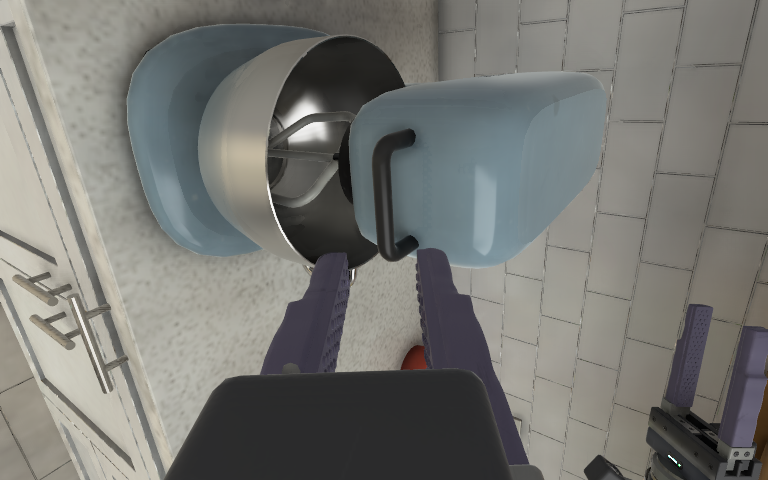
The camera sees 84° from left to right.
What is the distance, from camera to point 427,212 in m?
0.266

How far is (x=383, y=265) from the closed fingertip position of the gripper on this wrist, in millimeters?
620

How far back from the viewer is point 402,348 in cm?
90.3

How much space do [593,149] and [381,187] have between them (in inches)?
11.12

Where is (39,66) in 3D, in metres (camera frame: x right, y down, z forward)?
(-0.274, -0.138, 0.341)

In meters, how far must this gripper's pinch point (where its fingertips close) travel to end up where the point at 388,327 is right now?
0.691

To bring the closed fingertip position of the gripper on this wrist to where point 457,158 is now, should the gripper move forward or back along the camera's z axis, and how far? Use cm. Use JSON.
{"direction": "forward", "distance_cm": 7.6}

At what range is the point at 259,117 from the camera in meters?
0.298

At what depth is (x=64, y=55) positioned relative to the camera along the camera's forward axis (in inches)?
13.70

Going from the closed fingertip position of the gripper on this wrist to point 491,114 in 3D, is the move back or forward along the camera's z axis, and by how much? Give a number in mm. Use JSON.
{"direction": "forward", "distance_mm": 72}

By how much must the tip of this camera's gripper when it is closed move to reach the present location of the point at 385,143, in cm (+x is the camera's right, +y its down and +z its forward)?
(0.1, -6.5, 6.7)

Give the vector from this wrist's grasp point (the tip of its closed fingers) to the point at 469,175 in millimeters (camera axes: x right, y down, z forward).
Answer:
(50, -49, 77)

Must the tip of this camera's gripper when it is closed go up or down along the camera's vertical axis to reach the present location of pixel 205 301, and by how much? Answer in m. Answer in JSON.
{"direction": "down", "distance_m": 0.059}

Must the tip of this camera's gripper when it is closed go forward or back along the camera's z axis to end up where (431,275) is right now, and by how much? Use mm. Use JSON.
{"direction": "back", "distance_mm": 26}

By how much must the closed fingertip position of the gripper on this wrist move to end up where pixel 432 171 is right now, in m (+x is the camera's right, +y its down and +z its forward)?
(0.029, -0.052, 0.086)

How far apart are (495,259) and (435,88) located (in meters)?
0.117

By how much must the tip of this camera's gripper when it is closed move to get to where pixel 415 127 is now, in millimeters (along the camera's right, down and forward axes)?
(19, -79, 87)

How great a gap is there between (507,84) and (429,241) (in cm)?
11.1

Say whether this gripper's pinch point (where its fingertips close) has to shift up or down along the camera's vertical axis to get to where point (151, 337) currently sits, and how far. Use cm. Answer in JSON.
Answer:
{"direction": "down", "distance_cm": 9.1}

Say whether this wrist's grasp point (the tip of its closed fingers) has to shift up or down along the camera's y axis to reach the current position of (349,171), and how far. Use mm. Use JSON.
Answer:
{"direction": "up", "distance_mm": 64}
